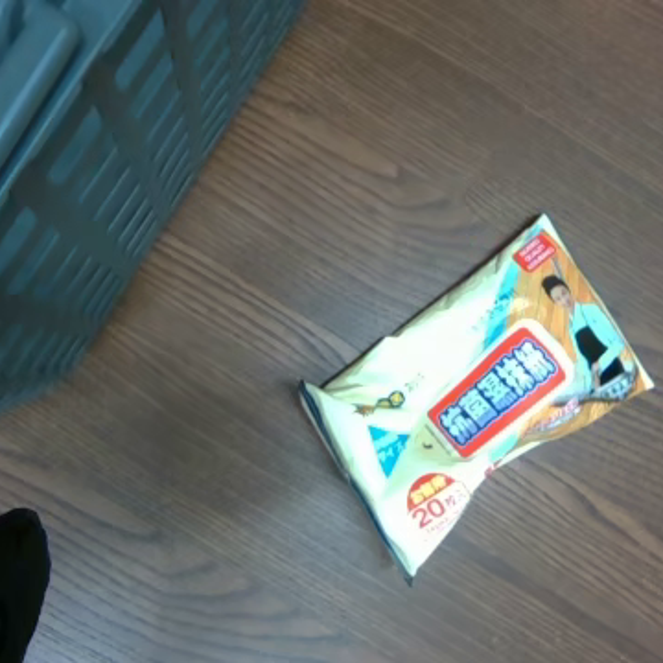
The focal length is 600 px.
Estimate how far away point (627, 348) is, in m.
0.393
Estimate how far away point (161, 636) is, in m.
0.368
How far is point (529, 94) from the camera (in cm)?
42.7
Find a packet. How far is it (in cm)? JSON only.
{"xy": [509, 365], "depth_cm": 36.8}
